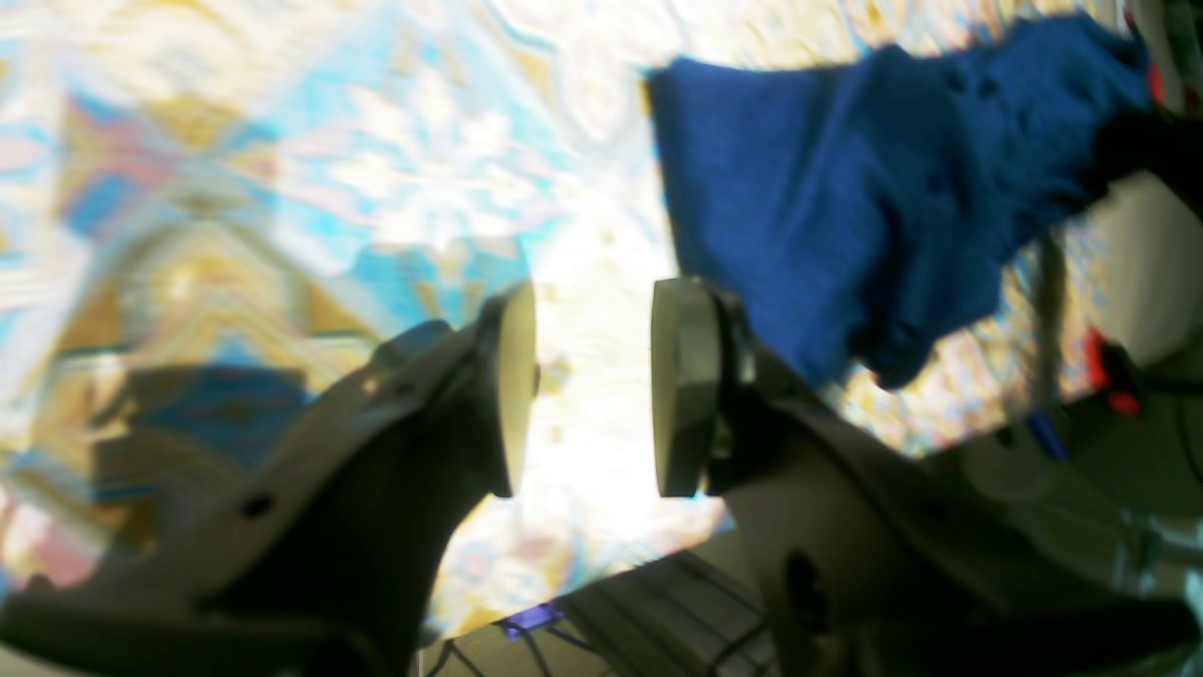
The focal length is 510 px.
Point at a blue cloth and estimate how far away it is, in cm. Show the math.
Position in the image: (870, 175)
Edge pixels: (895, 47), (929, 352)
Size in pixels = sqrt((929 - 895)^2 + (352 - 47)^2) = 307 px
Real size: about 16.4 cm
Depth = focal length * real size / size in pixels = 510 * 16.4 / 307 = 27.2 cm
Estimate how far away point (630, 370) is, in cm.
21.7
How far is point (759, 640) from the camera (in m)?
0.24
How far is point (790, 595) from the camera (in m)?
0.08
